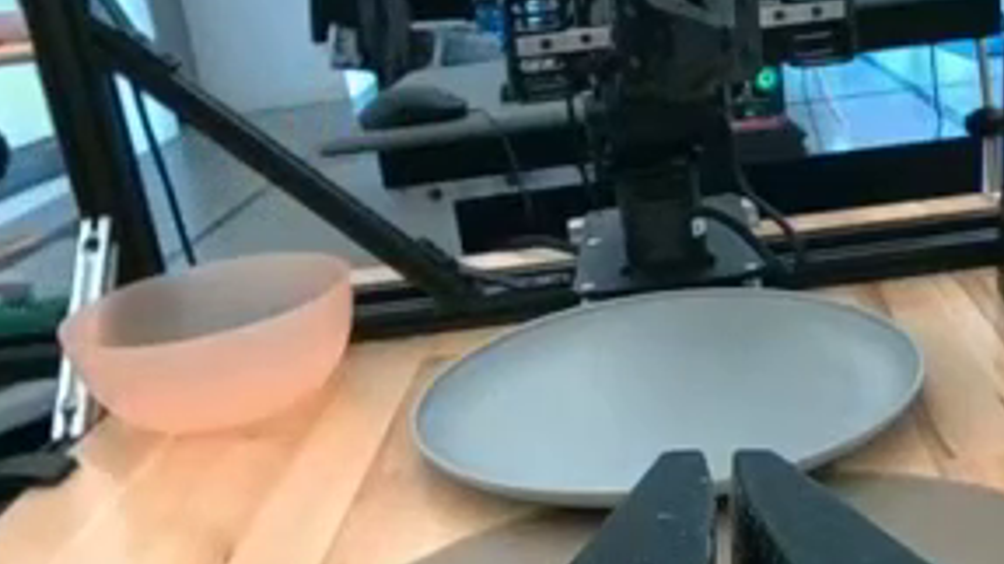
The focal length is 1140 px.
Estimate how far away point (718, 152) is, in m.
0.780
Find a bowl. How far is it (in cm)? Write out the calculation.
Pixel: (204, 345)
Edge pixels: (80, 369), (349, 324)
Span in pixels = sqrt((349 - 80)^2 + (369 - 324)^2) = 273 px
Actual span ≈ 14.8 cm
Distance from the camera = focal length * actual span / span in pixels = 1140 * 14.8 / 273 = 61.8 cm
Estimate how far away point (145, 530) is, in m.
0.554
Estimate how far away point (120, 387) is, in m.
0.624
